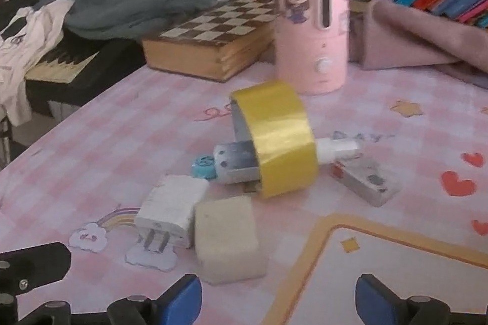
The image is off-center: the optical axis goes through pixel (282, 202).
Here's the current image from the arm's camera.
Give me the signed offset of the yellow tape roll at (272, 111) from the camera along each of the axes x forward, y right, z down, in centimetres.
[26.3, -0.1, -5.8]
